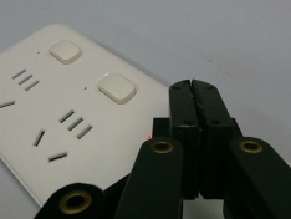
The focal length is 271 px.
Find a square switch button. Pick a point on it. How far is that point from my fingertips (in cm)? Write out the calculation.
Where the fingertips would meet: pixel (188, 101), depth ≈ 11.2 cm
Square switch button: pixel (117, 87), depth ≈ 12.6 cm
Ahead = object depth − fingertip depth = 12.6 − 11.2 = 1.4 cm
Right of the fingertips ≈ -3.2 cm
Down from the fingertips ≈ -0.6 cm
Total distance = √(ahead² + right² + down²) = √(1.4² + (-3.2)² + (-0.6)²) = 3.5 cm
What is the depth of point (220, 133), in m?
0.07
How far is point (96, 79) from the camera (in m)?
0.13
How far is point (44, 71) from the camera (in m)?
0.14
